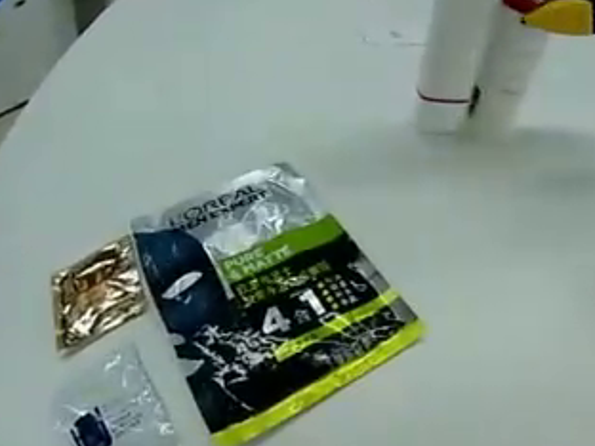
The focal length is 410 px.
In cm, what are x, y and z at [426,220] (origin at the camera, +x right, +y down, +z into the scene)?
(8.0, -0.2, 24.3)

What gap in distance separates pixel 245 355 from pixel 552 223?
0.715ft

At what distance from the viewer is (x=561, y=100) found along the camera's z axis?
372mm

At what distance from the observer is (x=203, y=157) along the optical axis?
0.966 feet

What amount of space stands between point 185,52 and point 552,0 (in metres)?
0.379

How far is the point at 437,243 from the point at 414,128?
123mm

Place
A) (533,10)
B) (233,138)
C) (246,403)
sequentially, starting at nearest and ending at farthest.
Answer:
(246,403) < (533,10) < (233,138)

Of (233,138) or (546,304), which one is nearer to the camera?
(546,304)

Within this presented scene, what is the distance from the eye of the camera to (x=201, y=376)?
180 millimetres

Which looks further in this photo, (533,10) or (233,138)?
(233,138)

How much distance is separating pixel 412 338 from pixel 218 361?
98mm

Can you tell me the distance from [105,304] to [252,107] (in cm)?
20.0

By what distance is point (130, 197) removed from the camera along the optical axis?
10.64 inches

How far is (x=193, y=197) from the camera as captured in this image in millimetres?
265

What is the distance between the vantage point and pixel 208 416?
0.547 ft

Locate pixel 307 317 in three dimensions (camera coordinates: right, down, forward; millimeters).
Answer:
(5, 47, 199)

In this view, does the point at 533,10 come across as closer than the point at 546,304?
No

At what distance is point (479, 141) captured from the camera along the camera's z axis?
0.993ft

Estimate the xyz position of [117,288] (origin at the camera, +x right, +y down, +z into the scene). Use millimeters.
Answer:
(-109, 32, 220)

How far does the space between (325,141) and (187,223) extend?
0.388ft

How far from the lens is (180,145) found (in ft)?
1.005

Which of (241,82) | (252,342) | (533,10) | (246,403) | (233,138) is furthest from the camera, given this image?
(241,82)

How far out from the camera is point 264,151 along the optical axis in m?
0.294
